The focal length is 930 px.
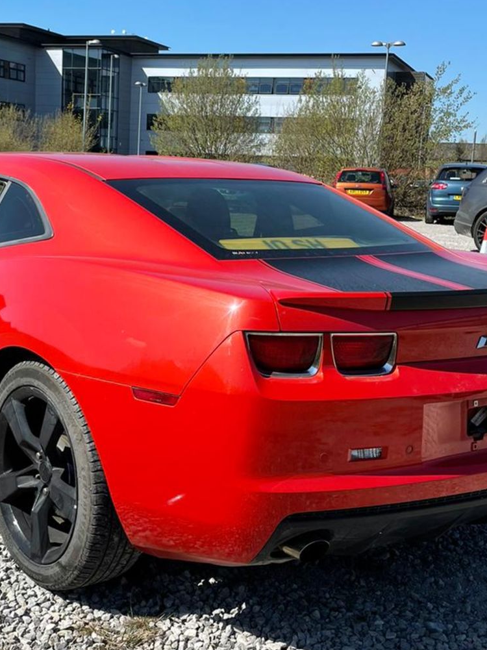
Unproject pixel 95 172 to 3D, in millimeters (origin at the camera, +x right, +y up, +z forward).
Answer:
(-551, 569, 3416)

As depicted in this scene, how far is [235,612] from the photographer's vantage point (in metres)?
3.10

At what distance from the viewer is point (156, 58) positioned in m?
75.1

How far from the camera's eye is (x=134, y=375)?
266 cm

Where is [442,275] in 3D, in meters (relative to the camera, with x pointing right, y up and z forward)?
(0.64, 0.16, 3.05)

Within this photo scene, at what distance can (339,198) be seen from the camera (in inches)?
156

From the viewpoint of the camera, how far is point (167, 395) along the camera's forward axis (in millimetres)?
2578

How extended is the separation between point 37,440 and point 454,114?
3595 centimetres

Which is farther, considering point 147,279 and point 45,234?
point 45,234

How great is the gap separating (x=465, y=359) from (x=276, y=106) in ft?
231

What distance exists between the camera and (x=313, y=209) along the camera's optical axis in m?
3.70

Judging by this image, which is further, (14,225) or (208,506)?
(14,225)

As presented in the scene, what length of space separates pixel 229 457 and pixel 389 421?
0.46m

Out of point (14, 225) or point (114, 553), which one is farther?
point (14, 225)

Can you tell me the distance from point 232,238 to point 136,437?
80cm

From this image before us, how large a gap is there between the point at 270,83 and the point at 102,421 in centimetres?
7123

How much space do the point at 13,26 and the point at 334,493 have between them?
72.8 m

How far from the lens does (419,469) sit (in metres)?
2.69

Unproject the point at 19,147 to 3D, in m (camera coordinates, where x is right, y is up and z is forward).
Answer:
(-9.78, 7.73, 39.71)

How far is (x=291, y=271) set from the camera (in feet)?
9.26

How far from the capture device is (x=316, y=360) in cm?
253
